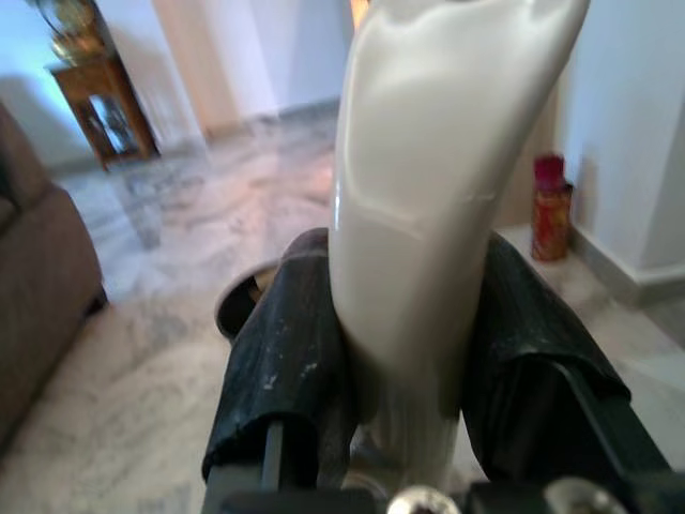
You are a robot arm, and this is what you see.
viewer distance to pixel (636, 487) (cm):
7
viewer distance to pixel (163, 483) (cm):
95
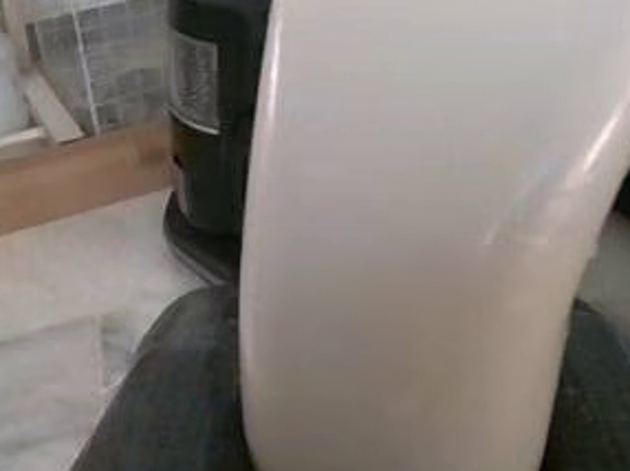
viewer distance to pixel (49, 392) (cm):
108
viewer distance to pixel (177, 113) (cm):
117
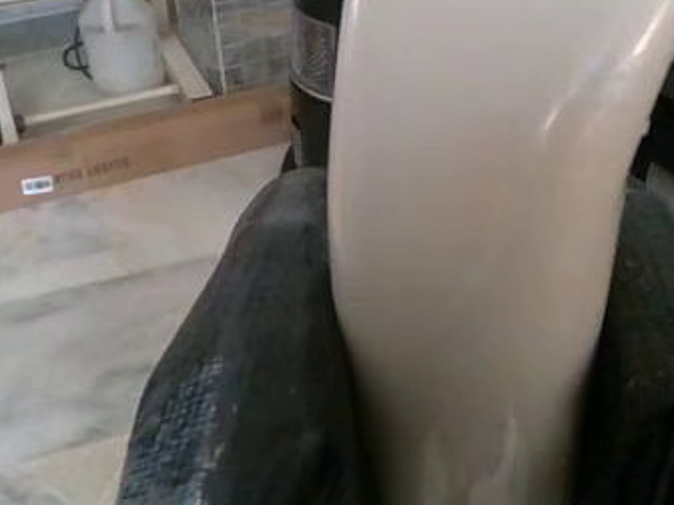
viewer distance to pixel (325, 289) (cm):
6
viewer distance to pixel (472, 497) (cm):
7
